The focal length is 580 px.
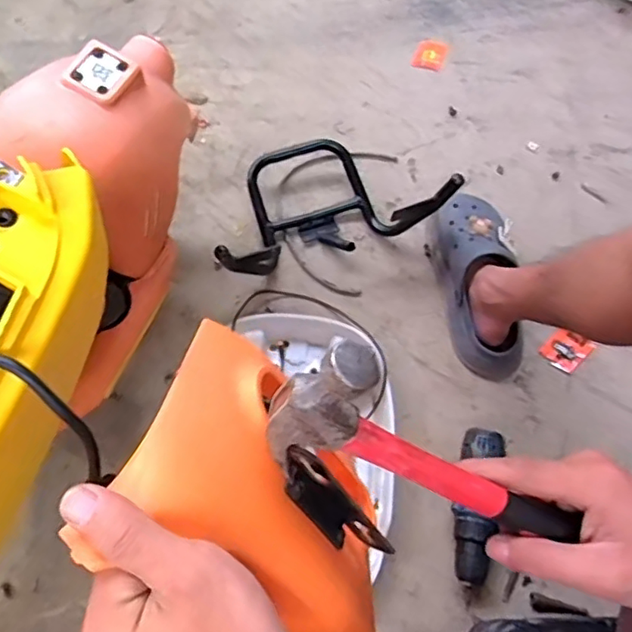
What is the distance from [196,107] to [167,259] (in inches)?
17.49

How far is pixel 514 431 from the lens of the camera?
78.7 centimetres

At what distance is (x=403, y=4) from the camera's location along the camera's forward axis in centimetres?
110.9

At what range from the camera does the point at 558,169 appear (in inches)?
37.53

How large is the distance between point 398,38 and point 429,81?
115 millimetres

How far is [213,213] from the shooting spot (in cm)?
92.0

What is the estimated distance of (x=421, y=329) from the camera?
0.841 m

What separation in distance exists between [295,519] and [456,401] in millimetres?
509

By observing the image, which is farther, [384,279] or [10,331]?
[384,279]

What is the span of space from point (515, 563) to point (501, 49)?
3.203 feet

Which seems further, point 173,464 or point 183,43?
point 183,43

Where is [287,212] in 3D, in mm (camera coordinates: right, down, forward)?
(-48, -166, 927)

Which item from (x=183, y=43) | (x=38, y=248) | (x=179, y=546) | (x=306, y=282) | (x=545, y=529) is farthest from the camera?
(x=183, y=43)

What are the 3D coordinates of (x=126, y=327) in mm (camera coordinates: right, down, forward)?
(-207, 12, 619)

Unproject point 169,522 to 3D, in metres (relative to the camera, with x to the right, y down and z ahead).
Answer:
(-0.065, 0.091, 0.255)

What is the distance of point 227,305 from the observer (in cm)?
84.6

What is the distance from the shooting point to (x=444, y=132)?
38.80 inches

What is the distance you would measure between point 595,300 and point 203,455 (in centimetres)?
40.9

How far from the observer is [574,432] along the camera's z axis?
799 millimetres

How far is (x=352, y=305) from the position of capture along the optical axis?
84.7cm

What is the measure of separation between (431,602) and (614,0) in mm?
1096

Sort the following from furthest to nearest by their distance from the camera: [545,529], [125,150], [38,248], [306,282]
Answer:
[306,282], [125,150], [545,529], [38,248]

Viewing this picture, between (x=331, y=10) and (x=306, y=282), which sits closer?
(x=306, y=282)
